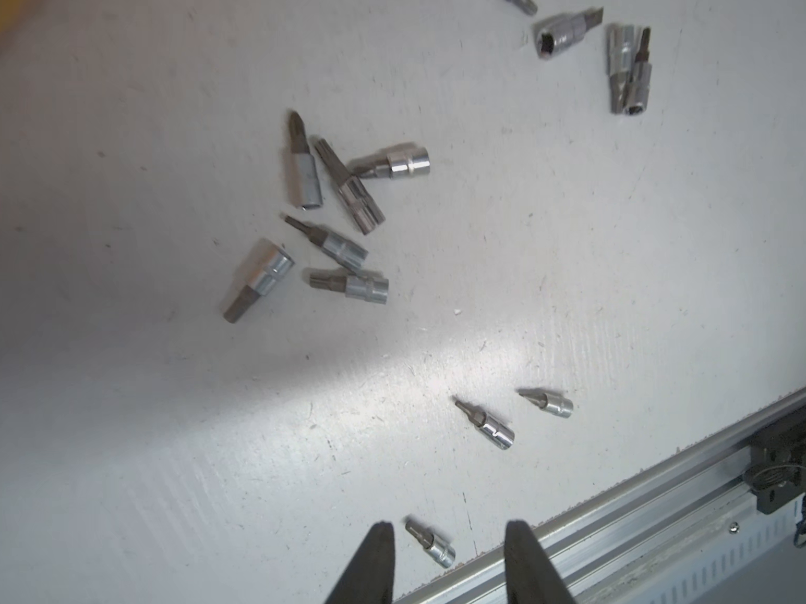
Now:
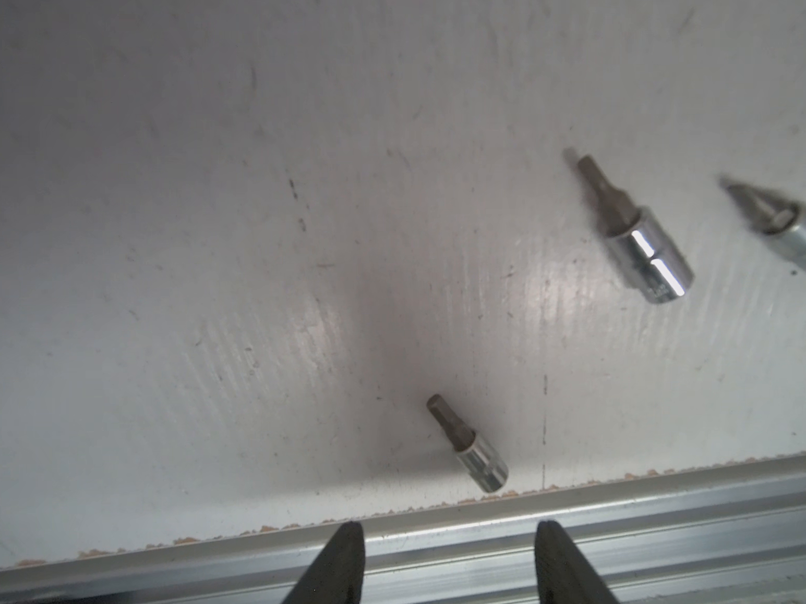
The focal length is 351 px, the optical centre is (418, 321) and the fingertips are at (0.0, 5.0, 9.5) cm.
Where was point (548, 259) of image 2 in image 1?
[452, 440]
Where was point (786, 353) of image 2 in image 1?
[571, 449]
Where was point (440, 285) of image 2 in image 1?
[403, 464]
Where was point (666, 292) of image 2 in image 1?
[506, 444]
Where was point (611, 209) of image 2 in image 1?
[473, 416]
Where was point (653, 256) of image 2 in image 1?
[496, 432]
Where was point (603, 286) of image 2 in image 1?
[480, 445]
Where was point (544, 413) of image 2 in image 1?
[467, 512]
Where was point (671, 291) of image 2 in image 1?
[508, 443]
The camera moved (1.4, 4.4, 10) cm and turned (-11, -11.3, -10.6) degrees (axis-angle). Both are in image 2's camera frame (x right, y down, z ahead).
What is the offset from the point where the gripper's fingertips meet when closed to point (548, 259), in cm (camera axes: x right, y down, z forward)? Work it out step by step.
Same point in image 1: (452, 440)
Lens distortion: small, but non-square pixels can throw off triangulation
Depth ≈ 8.9 cm
Right of the camera = (x - centre x) * depth / focal length = (548 - 418) * 8.9 / 351 = 3.3 cm
Down from the camera = (y - centre y) * depth / focal length = (259 - 321) * 8.9 / 351 = -1.6 cm
From the fingertips = (right, down, depth) - fingertips = (3.3, -1.6, 8.9) - (0.0, 5.0, 9.5) = (3.3, -6.6, -0.6) cm
Would closing now pinch that exact spot? no
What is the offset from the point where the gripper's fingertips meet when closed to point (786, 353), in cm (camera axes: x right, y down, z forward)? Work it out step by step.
Same point in image 1: (571, 449)
Lens distortion: small
With the camera's turn undone = (571, 449) rotated by (11, 11.3, 10.6) degrees = (627, 419)
Shift in x = 627 - 786 = -159 px
Pixels from centre = 627 - 418 = 209 px
Depth = (focal length * move right - pixels from centre * move ahead) / shift = (351 * 1.4 - 209 * 10) / (-159) = (491.4 - 2090) / (-159) = -1598.6 / (-159) = 10.1 cm
Right of the camera = (x - centre x) * depth / focal length = (786 - 418) * 10.1 / 351 = 10.6 cm
Down from the camera = (y - centre y) * depth / focal length = (353 - 321) * 10.1 / 351 = 0.9 cm
From the fingertips = (right, down, depth) - fingertips = (10.6, 0.9, 10.1) - (0.0, 5.0, 9.5) = (10.6, -4.1, 0.6) cm
Would closing now pinch that exact spot? no
